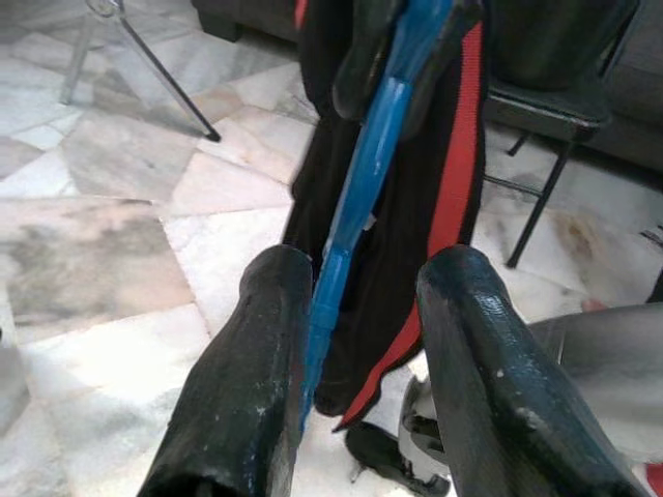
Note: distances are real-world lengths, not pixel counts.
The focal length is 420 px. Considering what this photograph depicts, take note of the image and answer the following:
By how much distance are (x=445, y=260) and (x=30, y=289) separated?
960mm

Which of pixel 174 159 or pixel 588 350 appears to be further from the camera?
pixel 174 159

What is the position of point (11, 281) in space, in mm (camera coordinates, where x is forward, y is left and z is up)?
(821, 643, -61)

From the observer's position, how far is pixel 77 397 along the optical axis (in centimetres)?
71.9

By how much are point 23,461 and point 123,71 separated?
103.9 cm

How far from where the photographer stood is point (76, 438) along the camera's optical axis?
68.3 centimetres

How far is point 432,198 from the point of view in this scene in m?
0.23

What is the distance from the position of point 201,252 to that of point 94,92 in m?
0.63

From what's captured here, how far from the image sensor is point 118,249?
89.4 centimetres

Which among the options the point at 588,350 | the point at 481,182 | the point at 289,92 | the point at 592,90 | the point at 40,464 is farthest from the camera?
the point at 289,92

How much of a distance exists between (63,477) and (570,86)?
1109mm

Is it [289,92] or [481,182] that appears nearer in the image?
[481,182]

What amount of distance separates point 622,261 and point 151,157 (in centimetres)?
130.9

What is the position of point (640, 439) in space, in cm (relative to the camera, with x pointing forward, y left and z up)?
(24.1, -17.9, -11.0)

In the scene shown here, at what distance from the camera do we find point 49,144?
1024mm

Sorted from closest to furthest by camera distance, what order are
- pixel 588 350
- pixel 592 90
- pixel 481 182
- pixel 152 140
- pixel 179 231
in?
pixel 481 182 < pixel 588 350 < pixel 592 90 < pixel 179 231 < pixel 152 140

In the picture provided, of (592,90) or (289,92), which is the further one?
(289,92)

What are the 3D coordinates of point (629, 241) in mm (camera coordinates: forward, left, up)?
(1214, -873, 26)

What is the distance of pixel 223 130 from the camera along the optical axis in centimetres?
114.6

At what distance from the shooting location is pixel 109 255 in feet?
2.89

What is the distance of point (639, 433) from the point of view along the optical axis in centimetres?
23.9

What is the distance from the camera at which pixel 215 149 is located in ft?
3.62

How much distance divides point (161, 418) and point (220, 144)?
0.70m
